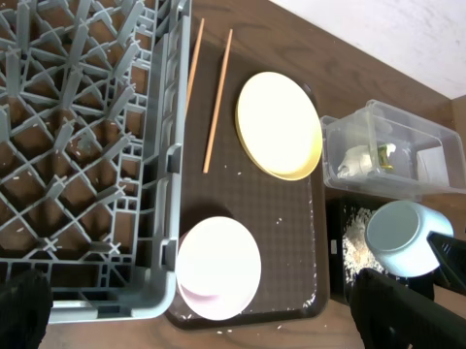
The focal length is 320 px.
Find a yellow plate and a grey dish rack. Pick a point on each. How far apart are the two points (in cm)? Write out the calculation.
Yellow plate: pixel (277, 119), depth ≈ 53.3 cm
Grey dish rack: pixel (35, 111), depth ≈ 34.5 cm
Offset across the image ≈ 31.4 cm
Depth offset = 53.3 − 34.5 = 18.8 cm
Distance = √(offset across the image² + depth offset²) = √(31.4² + 18.8²) = 36.6 cm
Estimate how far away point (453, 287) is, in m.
0.432
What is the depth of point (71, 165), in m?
0.346
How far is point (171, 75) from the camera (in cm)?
36.8
